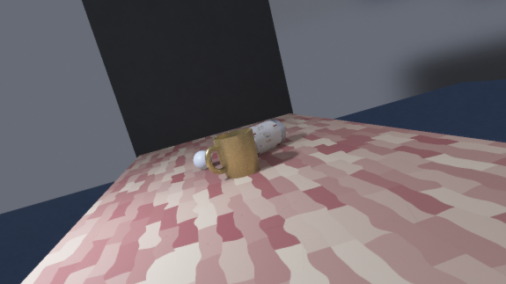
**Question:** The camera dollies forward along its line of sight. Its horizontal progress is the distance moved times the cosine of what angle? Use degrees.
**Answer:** 10

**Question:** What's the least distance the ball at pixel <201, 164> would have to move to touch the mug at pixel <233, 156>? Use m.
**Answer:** 0.084

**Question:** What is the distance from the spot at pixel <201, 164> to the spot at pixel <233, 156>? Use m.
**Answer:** 0.151

